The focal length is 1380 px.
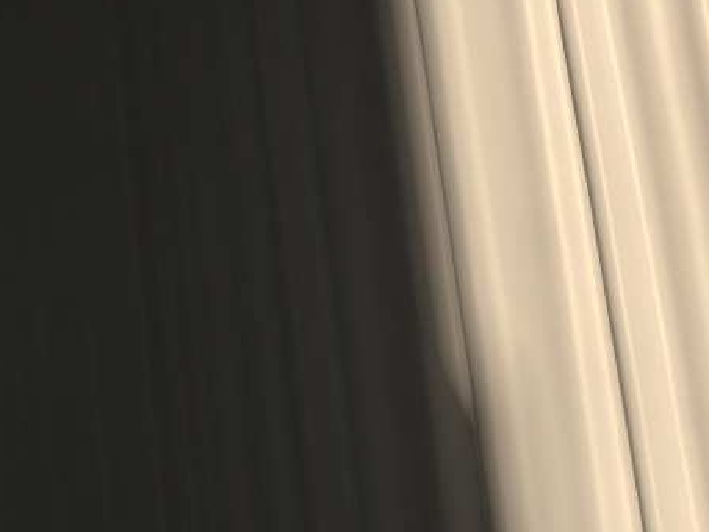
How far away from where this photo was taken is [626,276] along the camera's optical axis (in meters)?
4.63

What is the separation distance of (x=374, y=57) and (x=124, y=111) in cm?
131

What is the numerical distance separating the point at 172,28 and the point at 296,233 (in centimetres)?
119

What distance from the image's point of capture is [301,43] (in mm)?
5855

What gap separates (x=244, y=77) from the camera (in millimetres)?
5926

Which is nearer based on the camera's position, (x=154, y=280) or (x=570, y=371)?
(x=570, y=371)

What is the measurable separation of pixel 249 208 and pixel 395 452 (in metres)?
1.26

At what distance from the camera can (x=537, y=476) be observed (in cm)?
473

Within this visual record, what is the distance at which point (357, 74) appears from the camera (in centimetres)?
557

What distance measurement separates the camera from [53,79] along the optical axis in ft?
21.7

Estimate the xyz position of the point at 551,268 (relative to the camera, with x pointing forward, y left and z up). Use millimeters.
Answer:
(4853, -691, -8)

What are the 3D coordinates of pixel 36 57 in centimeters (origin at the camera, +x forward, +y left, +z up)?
(667, 146, 94)

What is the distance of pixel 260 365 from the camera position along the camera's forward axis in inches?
217

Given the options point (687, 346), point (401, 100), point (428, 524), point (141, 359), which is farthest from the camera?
point (141, 359)

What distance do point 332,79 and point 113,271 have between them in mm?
1338

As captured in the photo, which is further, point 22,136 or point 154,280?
point 22,136

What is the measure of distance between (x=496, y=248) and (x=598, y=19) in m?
0.86

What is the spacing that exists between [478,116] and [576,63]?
17.9 inches

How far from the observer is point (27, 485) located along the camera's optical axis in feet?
20.3

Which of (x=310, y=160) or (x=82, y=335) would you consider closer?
(x=310, y=160)

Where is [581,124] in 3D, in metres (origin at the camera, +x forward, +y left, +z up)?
(4.85, -0.78, 0.48)

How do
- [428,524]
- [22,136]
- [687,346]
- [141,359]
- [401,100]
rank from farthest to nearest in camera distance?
[22,136]
[141,359]
[401,100]
[428,524]
[687,346]

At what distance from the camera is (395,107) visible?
5387 millimetres
